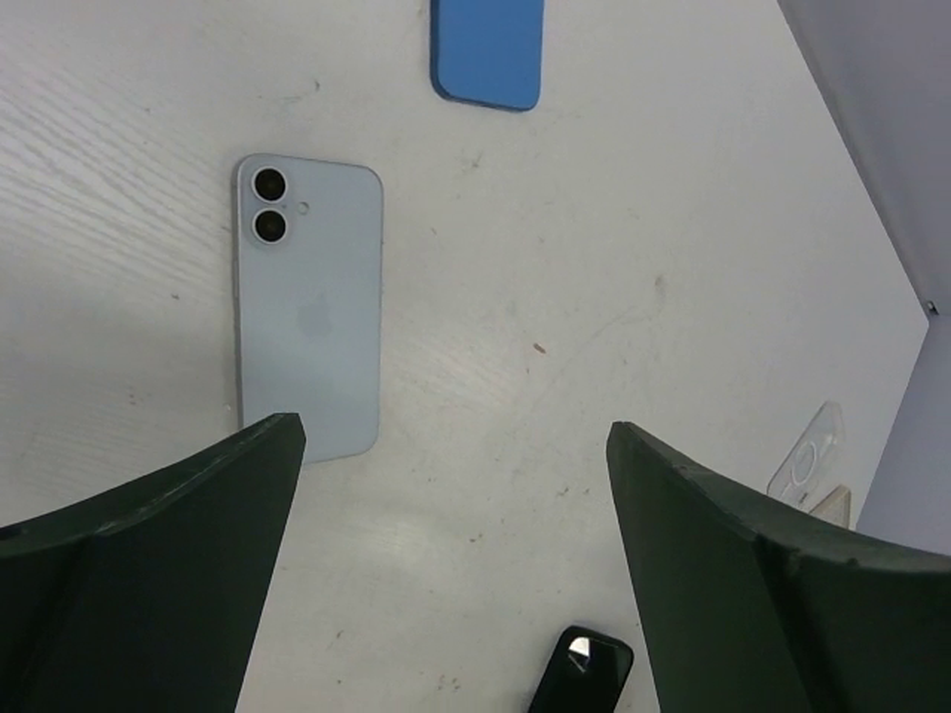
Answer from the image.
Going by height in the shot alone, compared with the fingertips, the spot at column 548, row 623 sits lower.
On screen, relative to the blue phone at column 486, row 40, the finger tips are lower.
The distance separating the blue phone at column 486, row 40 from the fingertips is 244 mm.
